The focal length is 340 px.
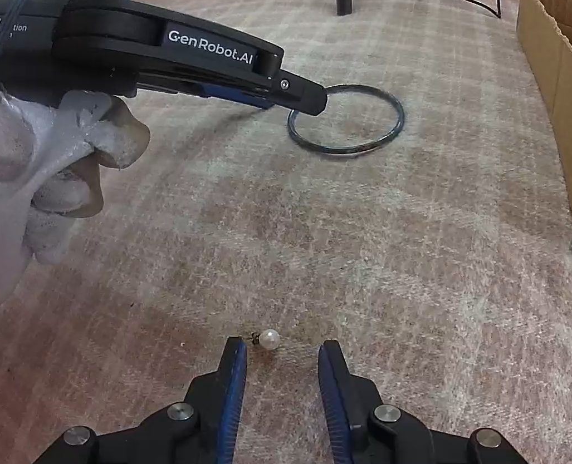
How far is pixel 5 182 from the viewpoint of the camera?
100mm

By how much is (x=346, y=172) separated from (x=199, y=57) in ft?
0.310

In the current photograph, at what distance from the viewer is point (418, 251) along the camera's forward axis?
0.139 metres

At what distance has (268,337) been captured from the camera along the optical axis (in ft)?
0.428

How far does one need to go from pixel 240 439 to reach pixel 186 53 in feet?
0.459

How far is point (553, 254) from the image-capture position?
0.122 meters

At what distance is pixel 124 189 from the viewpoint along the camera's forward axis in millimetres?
204

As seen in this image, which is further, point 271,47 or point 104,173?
point 104,173

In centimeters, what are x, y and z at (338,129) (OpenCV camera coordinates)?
(3.0, -5.9, 19.0)

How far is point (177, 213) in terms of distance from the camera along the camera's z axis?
18.0 centimetres

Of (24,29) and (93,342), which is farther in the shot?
(93,342)

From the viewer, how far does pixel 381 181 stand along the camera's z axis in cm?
16.3

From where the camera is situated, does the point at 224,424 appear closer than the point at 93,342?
Yes

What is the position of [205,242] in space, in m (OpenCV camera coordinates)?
(-0.039, 0.005, 0.165)

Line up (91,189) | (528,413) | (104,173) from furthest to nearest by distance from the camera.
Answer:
(104,173), (91,189), (528,413)

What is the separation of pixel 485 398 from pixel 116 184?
23.7 centimetres

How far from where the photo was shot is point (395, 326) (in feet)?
0.408

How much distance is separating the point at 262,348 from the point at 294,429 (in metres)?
0.035

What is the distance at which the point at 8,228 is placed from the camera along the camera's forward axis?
108 millimetres

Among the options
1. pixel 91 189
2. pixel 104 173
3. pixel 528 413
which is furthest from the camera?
pixel 104 173

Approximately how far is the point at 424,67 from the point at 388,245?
15.4 centimetres

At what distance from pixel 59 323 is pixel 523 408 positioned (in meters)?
0.231

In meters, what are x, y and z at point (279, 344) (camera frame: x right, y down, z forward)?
(-0.002, 0.044, 0.131)
